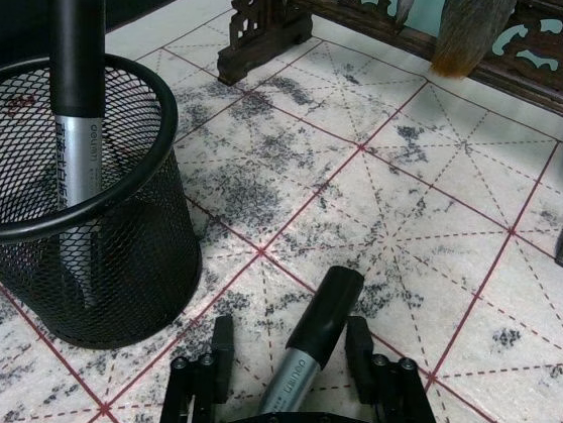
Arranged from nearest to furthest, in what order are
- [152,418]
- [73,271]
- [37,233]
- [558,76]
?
[37,233] < [73,271] < [152,418] < [558,76]

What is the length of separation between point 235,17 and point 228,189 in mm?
127

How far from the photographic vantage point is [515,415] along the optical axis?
167 mm

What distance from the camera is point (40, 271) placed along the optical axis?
12.5 centimetres

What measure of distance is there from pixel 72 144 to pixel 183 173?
0.331 feet

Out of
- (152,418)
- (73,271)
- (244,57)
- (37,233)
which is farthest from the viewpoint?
(244,57)

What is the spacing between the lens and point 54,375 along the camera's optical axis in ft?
0.553

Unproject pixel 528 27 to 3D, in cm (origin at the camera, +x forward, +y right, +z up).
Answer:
(19.9, 12.4, 9.2)

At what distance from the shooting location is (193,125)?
0.269 m

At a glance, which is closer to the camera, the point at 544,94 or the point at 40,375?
the point at 40,375

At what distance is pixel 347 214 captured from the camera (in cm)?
22.6

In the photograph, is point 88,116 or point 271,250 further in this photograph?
point 271,250

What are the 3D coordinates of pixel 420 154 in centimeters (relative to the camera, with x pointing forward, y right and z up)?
(25.7, 8.9, 3.6)

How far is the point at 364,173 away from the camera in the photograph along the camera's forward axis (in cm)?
24.6

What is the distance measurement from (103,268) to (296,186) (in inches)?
5.11

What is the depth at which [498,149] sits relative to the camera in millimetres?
263

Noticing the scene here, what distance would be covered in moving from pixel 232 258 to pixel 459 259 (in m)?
0.119

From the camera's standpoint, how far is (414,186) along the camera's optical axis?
0.240m

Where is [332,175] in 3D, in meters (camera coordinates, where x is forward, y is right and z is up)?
(0.244, 0.031, 0.022)

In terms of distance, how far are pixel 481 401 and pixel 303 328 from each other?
8.1 cm

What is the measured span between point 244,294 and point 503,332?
0.405 ft

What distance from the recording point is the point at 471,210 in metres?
0.231
